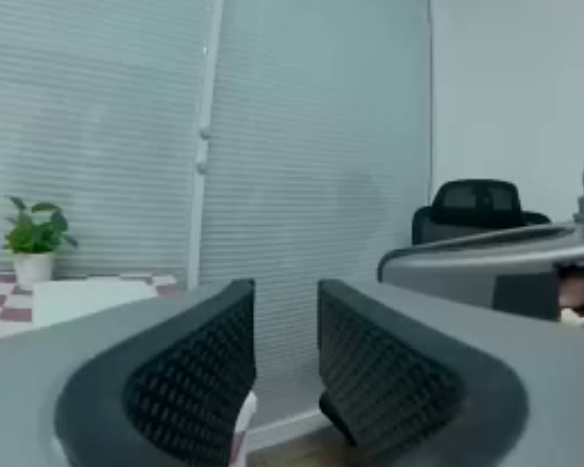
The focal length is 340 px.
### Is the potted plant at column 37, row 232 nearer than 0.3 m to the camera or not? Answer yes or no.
No.

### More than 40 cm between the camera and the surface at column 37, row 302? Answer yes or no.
Yes.

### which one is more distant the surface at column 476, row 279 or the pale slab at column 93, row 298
I'd go with the pale slab at column 93, row 298.

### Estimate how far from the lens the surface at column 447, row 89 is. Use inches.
Depth: 59.1 in.

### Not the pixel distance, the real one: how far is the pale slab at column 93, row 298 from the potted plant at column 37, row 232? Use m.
Approximately 0.279 m.

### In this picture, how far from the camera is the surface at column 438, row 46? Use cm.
Its depth is about 144.6 cm.

